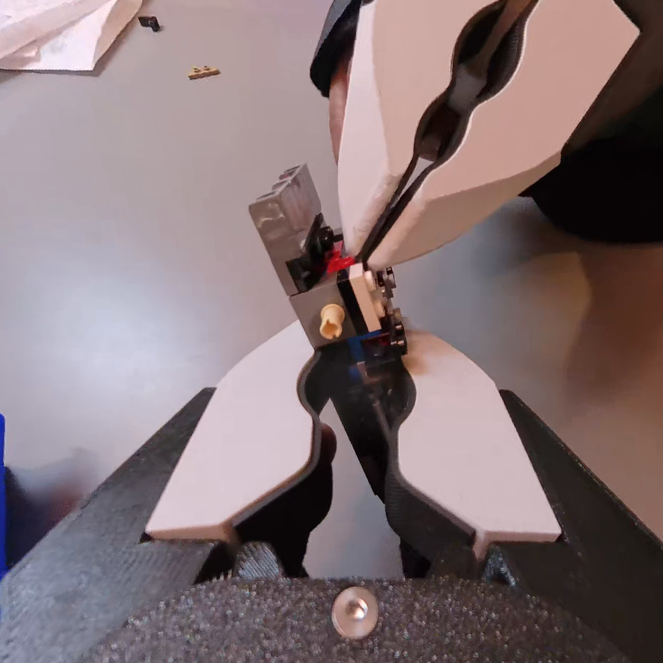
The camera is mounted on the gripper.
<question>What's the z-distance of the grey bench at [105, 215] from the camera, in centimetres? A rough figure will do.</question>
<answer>The camera is 26 cm from the grey bench at [105, 215].</answer>
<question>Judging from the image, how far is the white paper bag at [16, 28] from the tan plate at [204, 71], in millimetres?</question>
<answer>I'd say 140 mm.</answer>
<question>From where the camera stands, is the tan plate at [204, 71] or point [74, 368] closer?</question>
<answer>Point [74, 368] is in front.</answer>
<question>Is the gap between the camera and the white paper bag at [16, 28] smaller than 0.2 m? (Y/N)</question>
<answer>N</answer>
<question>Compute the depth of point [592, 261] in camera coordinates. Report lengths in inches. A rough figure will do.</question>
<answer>9 in.</answer>
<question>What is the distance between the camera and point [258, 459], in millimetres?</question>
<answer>Depth: 74 mm.</answer>
